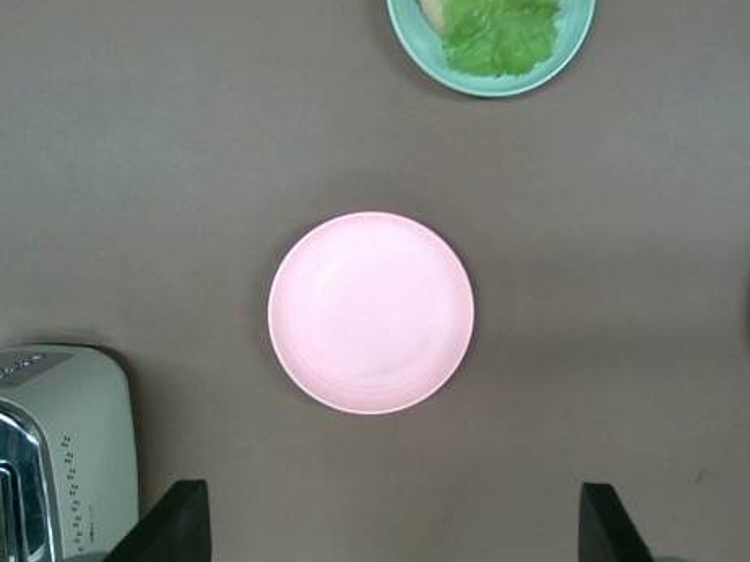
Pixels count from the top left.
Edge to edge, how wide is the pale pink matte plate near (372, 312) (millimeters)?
203 millimeters
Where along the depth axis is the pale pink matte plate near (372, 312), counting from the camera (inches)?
25.0 inches
